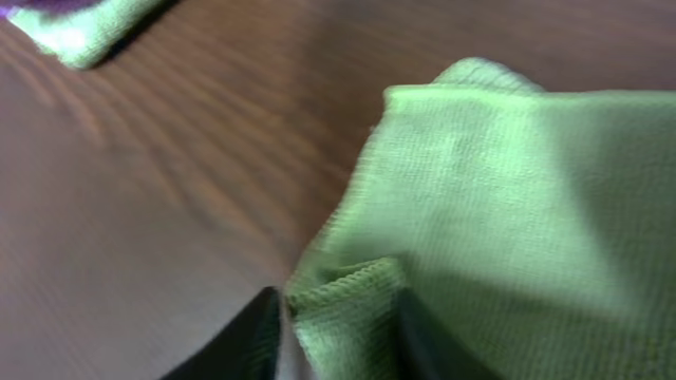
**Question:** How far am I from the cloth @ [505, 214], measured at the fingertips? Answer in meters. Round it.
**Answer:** I estimate 0.06m.

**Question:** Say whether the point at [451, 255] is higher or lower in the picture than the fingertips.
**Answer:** The point at [451, 255] is higher in the picture.

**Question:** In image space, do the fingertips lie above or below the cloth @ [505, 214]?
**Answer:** In the picture, the fingertips are below the cloth @ [505, 214].

